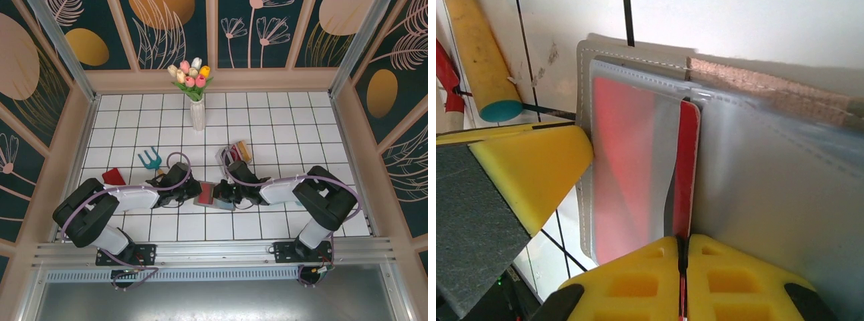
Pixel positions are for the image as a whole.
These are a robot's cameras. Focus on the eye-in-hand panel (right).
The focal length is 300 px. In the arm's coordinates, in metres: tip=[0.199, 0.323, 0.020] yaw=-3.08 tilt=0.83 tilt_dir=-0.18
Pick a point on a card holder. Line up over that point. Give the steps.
Card holder: at (790, 185)
Where the gripper would land: (693, 245)
Offset right in the image ~ 0.030 m
Offset up in the image ~ 0.030 m
Image right, in the arm's axes = (cos(yaw), sin(yaw)) = (cos(-3.08), sin(-3.08)) = (-0.998, -0.062)
Image up, in the arm's axes = (-sin(yaw), cos(yaw)) = (0.062, -0.998)
Move = offset right * image right + offset up * image up = 0.030 * (-0.998, -0.062) + 0.030 * (0.062, -0.998) = (-0.028, -0.032) m
New position = tip + move = (0.199, 0.323) + (-0.028, -0.032) = (0.171, 0.291) m
Length of the move = sqrt((-0.028)**2 + (-0.032)**2) = 0.043 m
Lined up to begin with (within 0.02 m)? 0.043 >= 0.02, so no
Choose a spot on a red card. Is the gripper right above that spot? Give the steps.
Red card: at (688, 162)
Where the gripper would land: (693, 245)
Offset right in the image ~ -0.001 m
Offset up in the image ~ 0.028 m
Image right, in the arm's axes = (cos(yaw), sin(yaw)) = (cos(-3.08), sin(-3.08)) = (-0.998, -0.062)
Image up, in the arm's axes = (-sin(yaw), cos(yaw)) = (0.062, -0.998)
Move = offset right * image right + offset up * image up = -0.001 * (-0.998, -0.062) + 0.028 * (0.062, -0.998) = (0.003, -0.028) m
New position = tip + move = (0.199, 0.323) + (0.003, -0.028) = (0.202, 0.295) m
Length of the move = sqrt(0.003**2 + (-0.028)**2) = 0.028 m
Lined up (within 0.02 m)? 0.028 >= 0.02, so no
